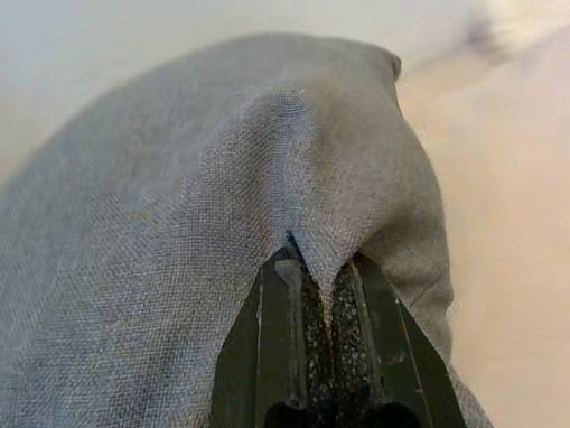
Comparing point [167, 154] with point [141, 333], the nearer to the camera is point [141, 333].
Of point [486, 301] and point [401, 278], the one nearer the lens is point [401, 278].
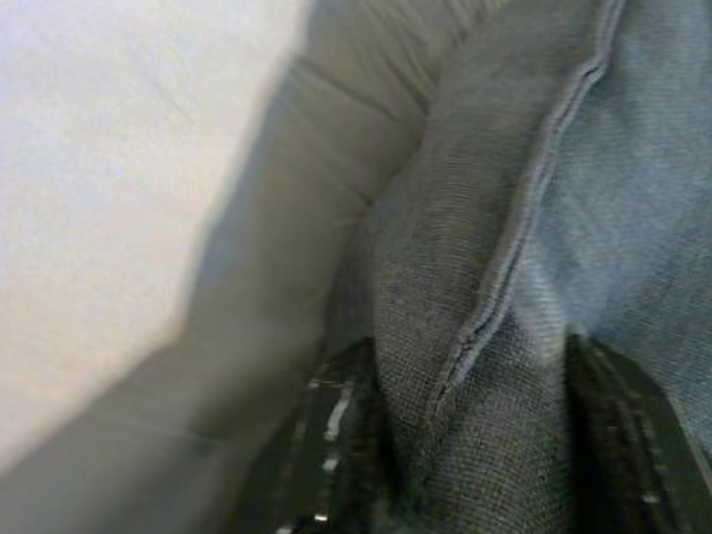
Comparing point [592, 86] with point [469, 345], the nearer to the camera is point [469, 345].
